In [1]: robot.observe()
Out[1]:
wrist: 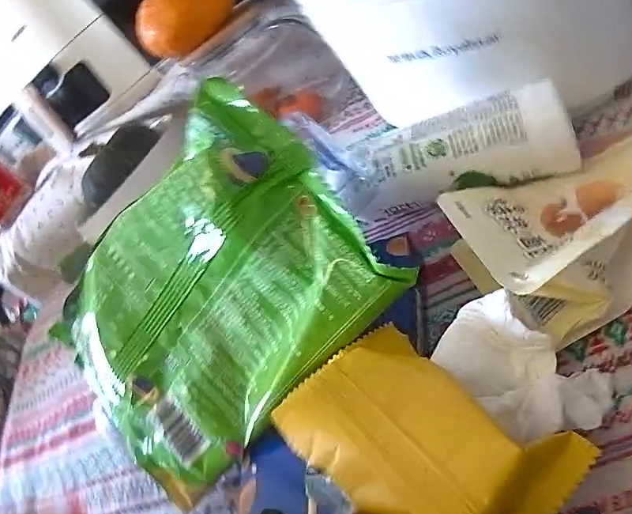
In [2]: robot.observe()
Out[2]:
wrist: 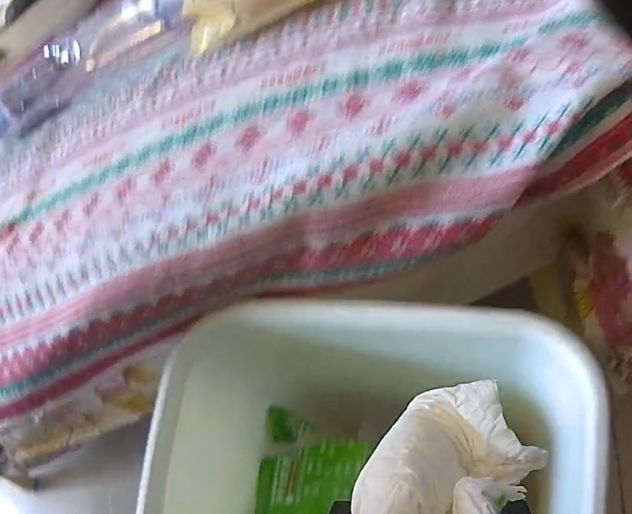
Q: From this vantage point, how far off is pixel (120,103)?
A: 0.35 meters
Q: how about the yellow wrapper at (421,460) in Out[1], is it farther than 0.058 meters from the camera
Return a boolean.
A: True
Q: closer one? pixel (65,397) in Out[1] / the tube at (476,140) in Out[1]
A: The tube at (476,140) in Out[1]
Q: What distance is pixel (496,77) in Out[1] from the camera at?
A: 0.24 meters
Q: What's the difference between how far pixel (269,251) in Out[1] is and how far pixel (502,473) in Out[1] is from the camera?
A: 0.09 meters
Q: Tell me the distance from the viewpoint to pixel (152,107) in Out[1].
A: 0.54 meters
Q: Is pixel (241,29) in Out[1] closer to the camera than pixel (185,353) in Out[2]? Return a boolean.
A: False
